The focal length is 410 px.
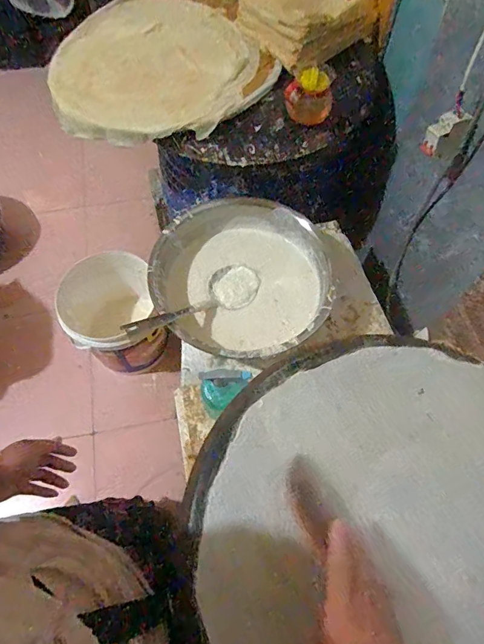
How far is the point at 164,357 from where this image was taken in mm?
1535

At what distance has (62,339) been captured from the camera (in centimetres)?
152.2

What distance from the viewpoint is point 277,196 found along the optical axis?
3.195 ft

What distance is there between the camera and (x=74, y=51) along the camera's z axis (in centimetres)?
100.3

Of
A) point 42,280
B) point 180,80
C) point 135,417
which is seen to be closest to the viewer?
point 180,80

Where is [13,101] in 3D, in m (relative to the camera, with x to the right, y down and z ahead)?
(-0.853, -0.824, 1.535)

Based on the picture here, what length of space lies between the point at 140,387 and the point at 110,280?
1.302ft

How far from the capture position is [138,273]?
1.456 metres

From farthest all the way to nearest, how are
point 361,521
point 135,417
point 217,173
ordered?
point 135,417
point 217,173
point 361,521

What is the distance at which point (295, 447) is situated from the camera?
53.4 cm

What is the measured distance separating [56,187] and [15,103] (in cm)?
39.2

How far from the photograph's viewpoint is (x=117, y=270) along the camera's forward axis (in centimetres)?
144.1

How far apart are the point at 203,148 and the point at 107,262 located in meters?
0.652

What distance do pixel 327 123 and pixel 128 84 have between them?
562 millimetres

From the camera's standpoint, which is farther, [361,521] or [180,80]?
[180,80]

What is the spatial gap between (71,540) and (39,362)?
113.1 centimetres

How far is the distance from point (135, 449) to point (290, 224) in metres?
0.897

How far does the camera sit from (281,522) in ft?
1.588

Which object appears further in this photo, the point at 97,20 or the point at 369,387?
the point at 97,20

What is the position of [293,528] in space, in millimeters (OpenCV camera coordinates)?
(59, 241, 478)

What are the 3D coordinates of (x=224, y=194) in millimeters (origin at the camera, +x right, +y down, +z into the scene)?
(-41, -300, 969)

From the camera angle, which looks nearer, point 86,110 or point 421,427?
point 421,427

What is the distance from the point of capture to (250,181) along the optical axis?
95.7cm
